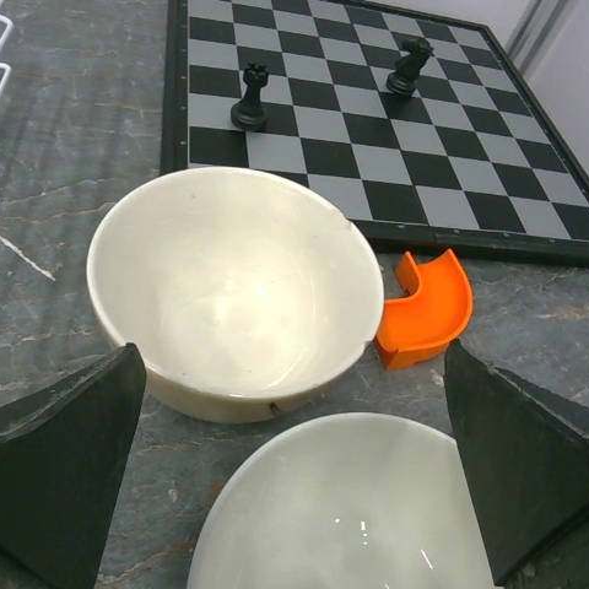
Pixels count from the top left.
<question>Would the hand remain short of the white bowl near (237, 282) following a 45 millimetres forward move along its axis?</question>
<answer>Yes.</answer>
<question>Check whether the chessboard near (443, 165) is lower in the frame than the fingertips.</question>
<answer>No.</answer>
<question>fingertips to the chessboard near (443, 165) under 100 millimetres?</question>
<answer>No.</answer>
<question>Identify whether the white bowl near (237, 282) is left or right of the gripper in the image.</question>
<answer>left</answer>
